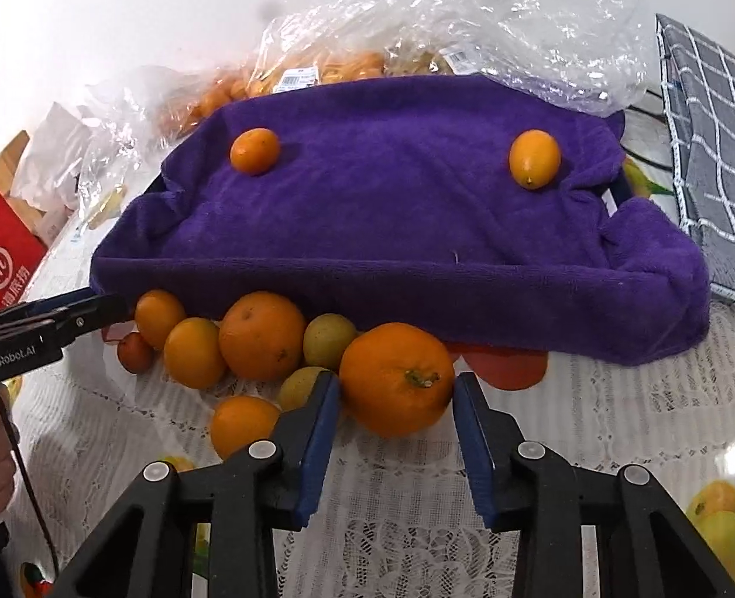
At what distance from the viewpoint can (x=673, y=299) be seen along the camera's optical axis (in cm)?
10.6

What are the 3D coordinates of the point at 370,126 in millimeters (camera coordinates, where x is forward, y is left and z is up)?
(271, -1, 140)

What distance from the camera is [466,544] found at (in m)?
0.105

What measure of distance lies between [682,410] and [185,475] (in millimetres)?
184

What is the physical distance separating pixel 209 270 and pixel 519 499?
0.159 m

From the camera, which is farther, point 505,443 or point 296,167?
point 296,167

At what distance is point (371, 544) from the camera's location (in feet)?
0.369

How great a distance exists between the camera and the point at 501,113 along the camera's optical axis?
0.772 ft

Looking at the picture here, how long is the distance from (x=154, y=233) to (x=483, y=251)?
0.754 ft

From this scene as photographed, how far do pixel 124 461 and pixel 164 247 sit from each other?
15.4cm

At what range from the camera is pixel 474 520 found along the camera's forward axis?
0.361ft

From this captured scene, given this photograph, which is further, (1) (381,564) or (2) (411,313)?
(2) (411,313)

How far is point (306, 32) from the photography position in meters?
0.323

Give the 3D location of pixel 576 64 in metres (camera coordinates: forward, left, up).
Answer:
(0.205, -0.162, 0.187)

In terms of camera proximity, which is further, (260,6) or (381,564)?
(260,6)

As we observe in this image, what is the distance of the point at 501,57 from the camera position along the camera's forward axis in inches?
9.08

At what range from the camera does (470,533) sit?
0.107 meters
